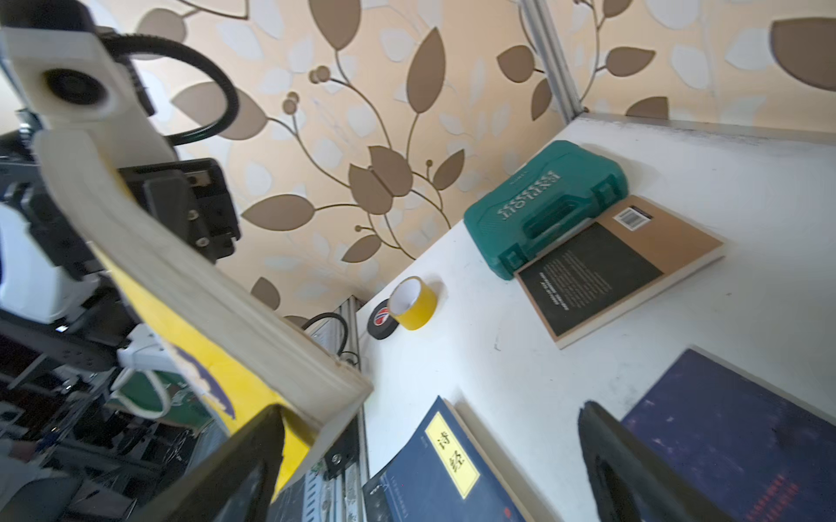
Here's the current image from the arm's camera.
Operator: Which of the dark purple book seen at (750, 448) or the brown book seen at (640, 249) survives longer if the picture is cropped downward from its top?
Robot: the dark purple book
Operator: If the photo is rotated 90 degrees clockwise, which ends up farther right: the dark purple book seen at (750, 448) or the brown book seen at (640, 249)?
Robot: the brown book
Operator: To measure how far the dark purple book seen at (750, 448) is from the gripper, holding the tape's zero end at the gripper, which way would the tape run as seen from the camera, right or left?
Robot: right
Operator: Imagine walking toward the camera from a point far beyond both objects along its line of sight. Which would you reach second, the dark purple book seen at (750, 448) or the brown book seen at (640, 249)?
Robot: the dark purple book
